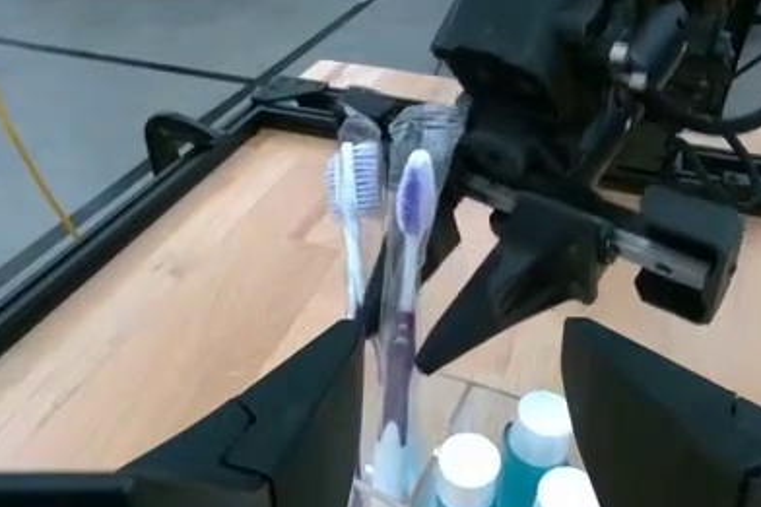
How far must you still advance to be level with the white-headed toothbrush at (354, 187)? In inches, please. Format: JSON -> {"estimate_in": 6.0}
Align with the white-headed toothbrush at (354, 187): left or right? Format: JSON -> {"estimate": "left"}
